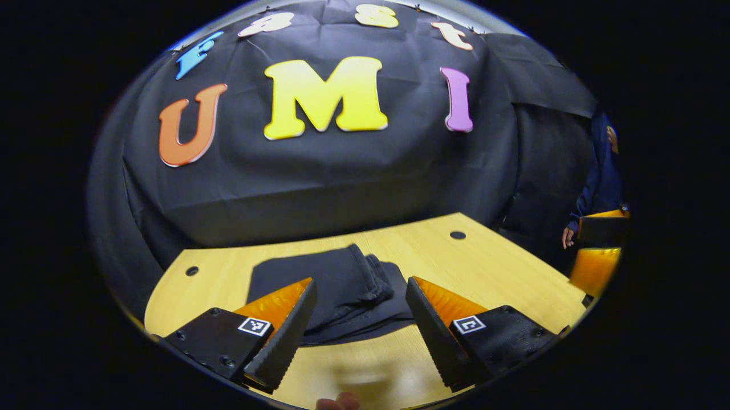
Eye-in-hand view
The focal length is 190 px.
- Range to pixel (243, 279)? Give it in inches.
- About 13 in.
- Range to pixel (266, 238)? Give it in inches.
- About 21 in.
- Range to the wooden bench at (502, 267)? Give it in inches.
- About 16 in.
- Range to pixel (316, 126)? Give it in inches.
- About 18 in.
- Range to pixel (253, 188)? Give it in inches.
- About 18 in.
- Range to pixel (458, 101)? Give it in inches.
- About 19 in.
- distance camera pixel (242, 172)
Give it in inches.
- About 17 in.
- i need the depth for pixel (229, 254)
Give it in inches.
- About 17 in.
